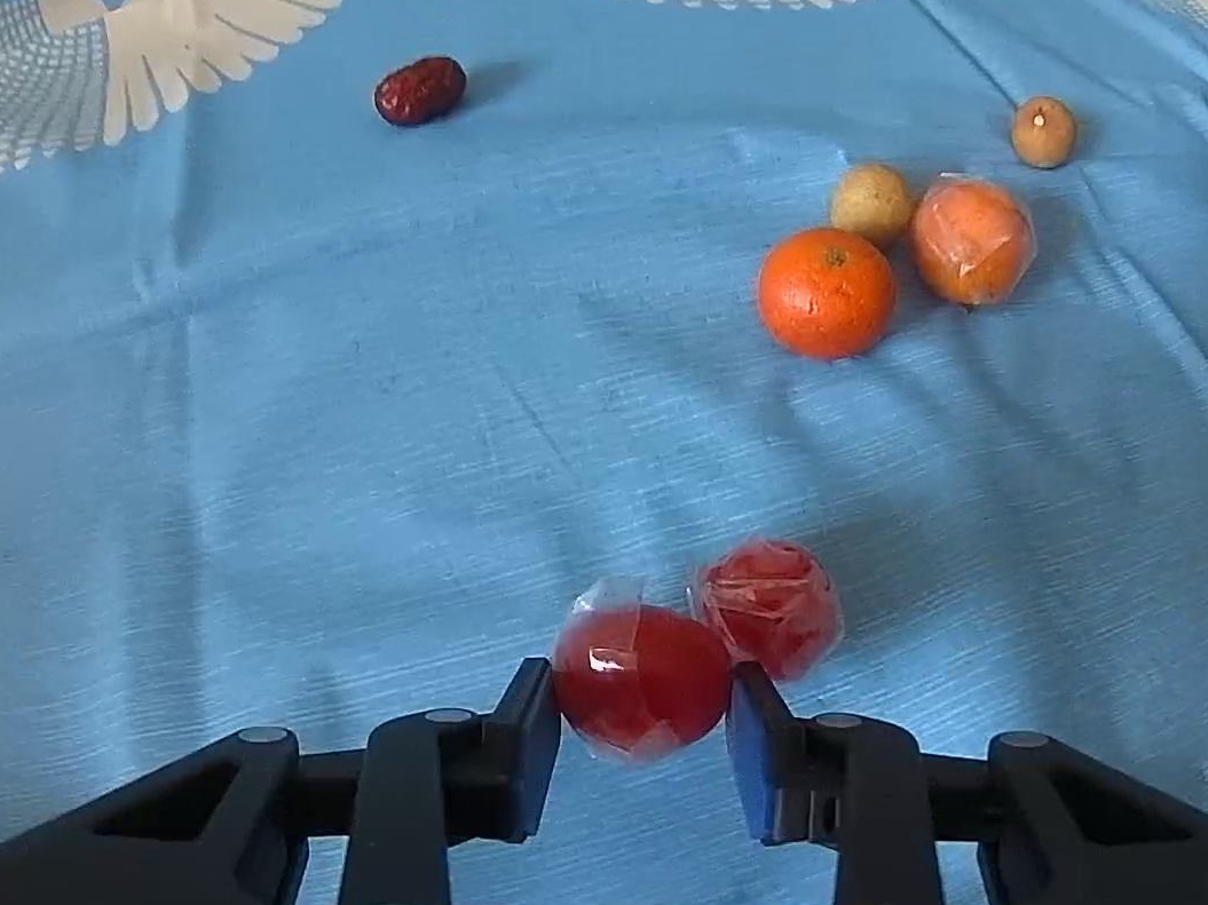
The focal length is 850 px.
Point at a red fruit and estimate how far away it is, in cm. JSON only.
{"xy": [644, 679], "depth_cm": 13.7}
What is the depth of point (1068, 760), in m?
0.089
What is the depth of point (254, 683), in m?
0.177
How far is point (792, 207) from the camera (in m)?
0.257
